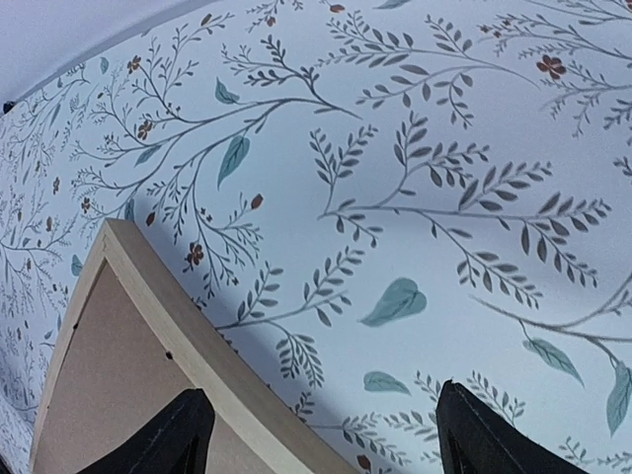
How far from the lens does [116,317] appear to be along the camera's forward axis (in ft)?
0.599

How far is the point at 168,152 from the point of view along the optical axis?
0.205m

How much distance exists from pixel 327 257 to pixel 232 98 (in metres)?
0.113

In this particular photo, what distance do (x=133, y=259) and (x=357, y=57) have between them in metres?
0.171

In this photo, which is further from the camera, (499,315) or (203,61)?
(203,61)

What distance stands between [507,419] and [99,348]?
247 mm

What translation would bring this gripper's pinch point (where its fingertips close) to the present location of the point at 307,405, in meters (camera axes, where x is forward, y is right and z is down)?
(0.067, -0.007, 0.036)

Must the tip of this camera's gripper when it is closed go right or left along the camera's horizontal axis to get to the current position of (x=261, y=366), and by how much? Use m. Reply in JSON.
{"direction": "left", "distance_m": 0.032}

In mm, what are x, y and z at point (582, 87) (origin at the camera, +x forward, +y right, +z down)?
(120, 131, -73)

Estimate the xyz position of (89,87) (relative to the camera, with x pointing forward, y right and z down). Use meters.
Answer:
(0.258, -0.226, -0.146)

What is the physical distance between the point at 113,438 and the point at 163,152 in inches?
8.23

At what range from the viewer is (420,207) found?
0.485 feet

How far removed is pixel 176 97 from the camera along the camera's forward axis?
207 millimetres

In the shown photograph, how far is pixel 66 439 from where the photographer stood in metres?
0.210

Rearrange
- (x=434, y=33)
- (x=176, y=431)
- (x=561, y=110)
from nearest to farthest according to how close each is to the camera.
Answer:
1. (x=176, y=431)
2. (x=561, y=110)
3. (x=434, y=33)

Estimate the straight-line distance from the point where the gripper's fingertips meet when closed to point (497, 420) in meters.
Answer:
0.051

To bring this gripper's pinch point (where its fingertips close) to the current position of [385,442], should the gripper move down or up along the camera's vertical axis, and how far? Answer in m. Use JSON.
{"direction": "down", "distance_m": 0.051}

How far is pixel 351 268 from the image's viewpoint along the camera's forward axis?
0.516 feet

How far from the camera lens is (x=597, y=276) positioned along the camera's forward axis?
11.6cm

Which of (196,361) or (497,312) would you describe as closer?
(497,312)

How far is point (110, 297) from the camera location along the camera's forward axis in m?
0.186

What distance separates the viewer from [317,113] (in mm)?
169

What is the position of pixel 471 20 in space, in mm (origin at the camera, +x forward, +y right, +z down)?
(142, 82, -115)

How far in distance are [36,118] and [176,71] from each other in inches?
10.94

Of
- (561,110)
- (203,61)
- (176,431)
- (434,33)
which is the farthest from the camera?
(203,61)

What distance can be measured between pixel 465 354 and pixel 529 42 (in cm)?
15.9

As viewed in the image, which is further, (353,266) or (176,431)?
(353,266)
